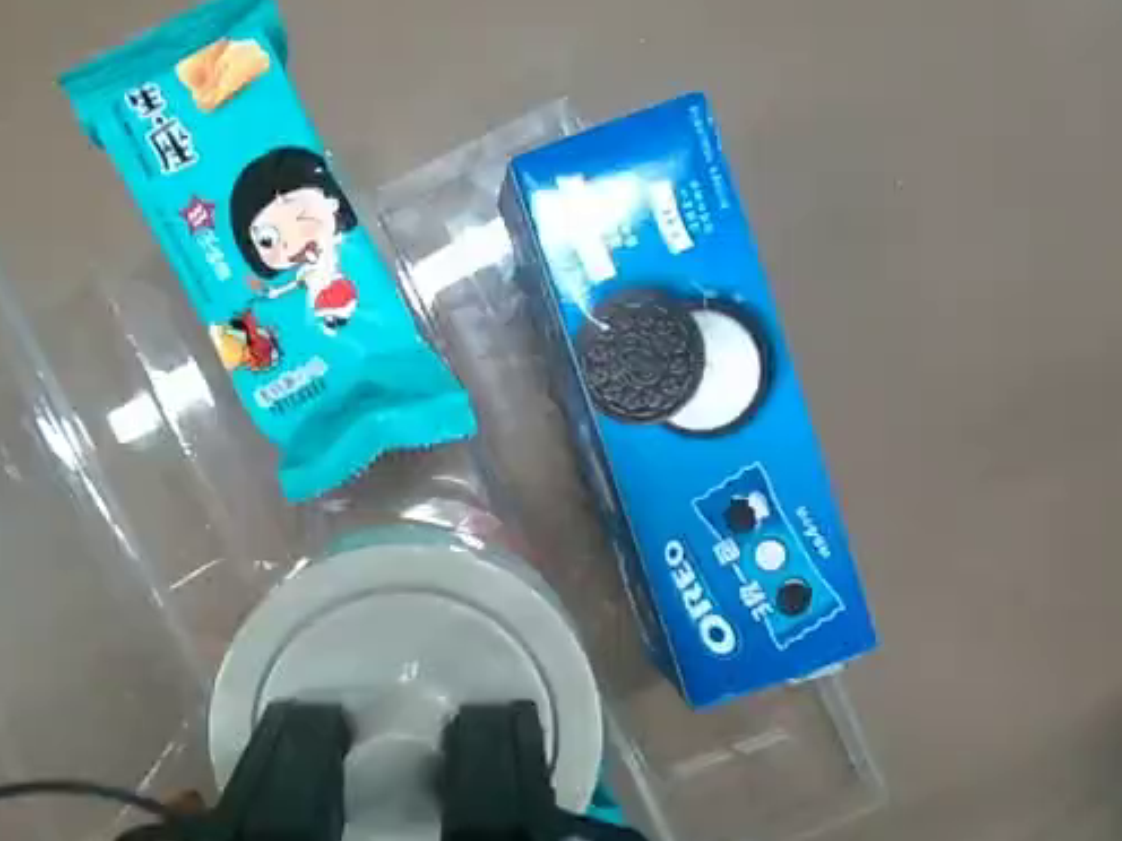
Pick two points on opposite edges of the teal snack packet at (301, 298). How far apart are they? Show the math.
True size: about 11.8 cm
Endpoints: (159, 27), (382, 453)
Apparent size = sqrt((382 - 159)^2 + (453 - 27)^2) = 481 px
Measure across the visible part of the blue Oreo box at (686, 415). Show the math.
True size: about 17.2 cm
Endpoints: (596, 129), (771, 683)
Apparent size = sqrt((771 - 596)^2 + (683 - 129)^2) = 581 px
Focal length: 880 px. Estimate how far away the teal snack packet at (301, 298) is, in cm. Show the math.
Depth = focal length * true size / apparent size = 880 * 11.8 / 481 = 21.6 cm
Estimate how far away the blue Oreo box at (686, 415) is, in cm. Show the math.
Depth = focal length * true size / apparent size = 880 * 17.2 / 581 = 26.1 cm
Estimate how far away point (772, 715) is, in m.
0.35
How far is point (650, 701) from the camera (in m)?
0.35
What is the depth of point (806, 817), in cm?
35.5
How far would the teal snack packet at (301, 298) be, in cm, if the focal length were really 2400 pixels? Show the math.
Depth = focal length * true size / apparent size = 2400 * 11.8 / 481 = 58.9 cm
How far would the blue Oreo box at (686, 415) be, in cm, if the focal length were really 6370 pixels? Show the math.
Depth = focal length * true size / apparent size = 6370 * 17.2 / 581 = 188.6 cm
